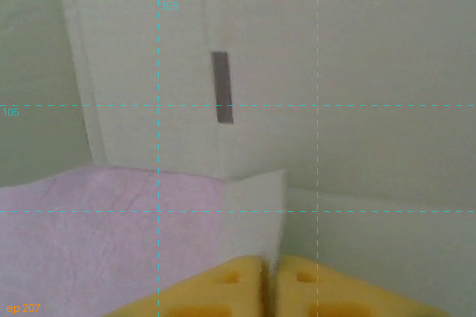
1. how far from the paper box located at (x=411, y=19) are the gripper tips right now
Roughly 70 millimetres
